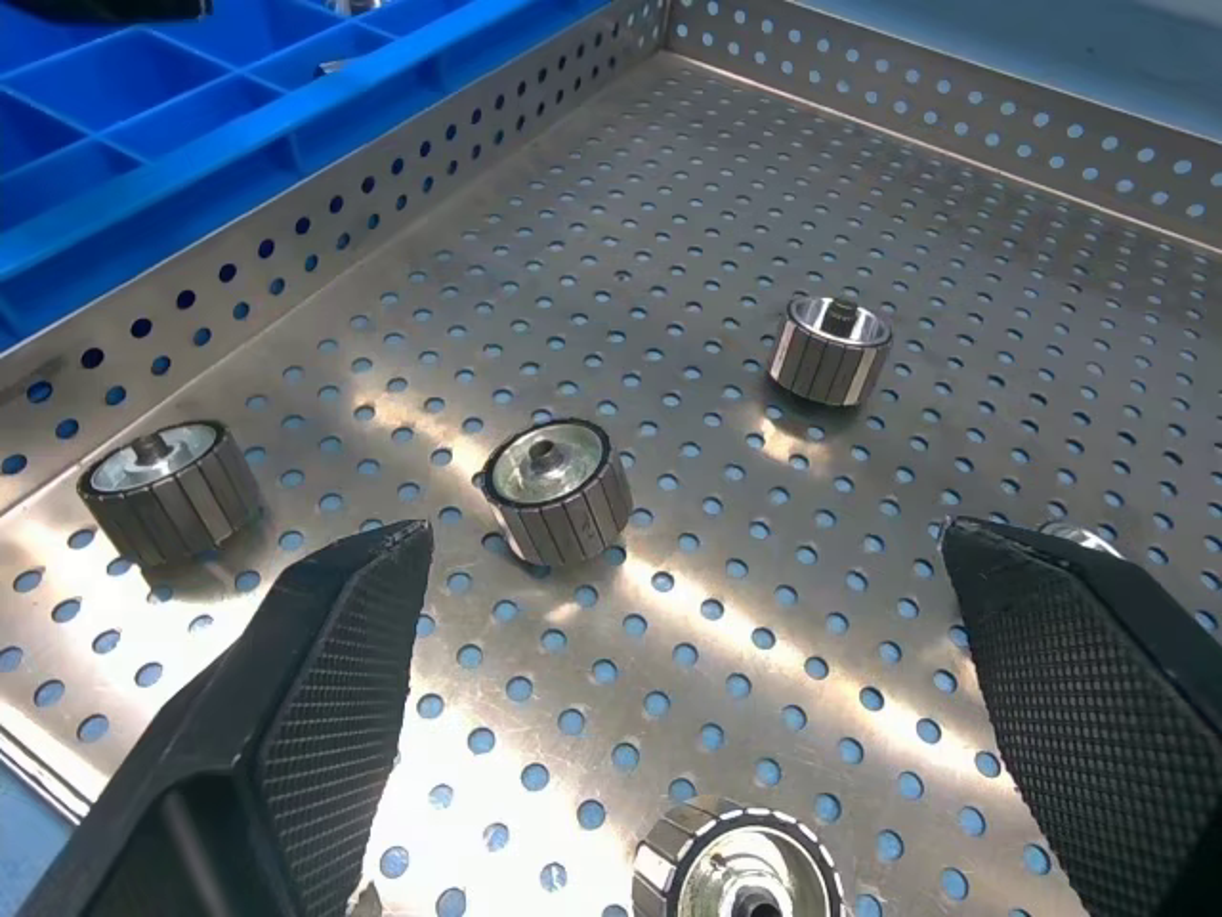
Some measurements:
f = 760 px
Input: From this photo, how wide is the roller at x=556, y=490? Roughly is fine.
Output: About 4 cm.
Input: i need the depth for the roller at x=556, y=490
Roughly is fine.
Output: Estimated at 21 cm.
